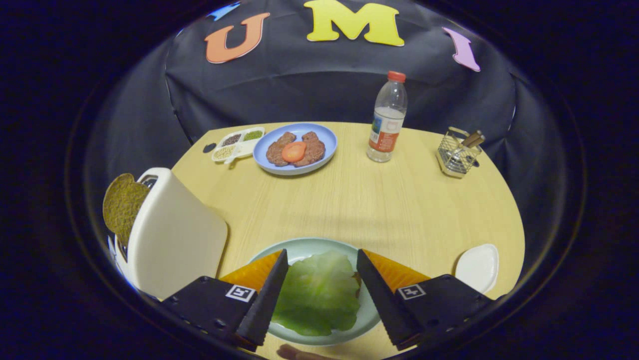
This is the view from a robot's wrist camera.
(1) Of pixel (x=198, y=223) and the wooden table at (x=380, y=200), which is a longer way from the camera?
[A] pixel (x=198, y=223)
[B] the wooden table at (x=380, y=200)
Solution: [B] the wooden table at (x=380, y=200)
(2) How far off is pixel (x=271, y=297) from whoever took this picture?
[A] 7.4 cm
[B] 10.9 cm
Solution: [A] 7.4 cm
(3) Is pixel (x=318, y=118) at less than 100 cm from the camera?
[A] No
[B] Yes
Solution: [B] Yes
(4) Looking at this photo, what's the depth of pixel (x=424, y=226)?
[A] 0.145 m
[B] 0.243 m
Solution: [B] 0.243 m
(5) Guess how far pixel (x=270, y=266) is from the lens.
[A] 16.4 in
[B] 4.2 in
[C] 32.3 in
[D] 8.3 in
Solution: [B] 4.2 in
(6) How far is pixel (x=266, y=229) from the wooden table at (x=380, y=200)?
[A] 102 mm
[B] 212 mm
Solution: [B] 212 mm
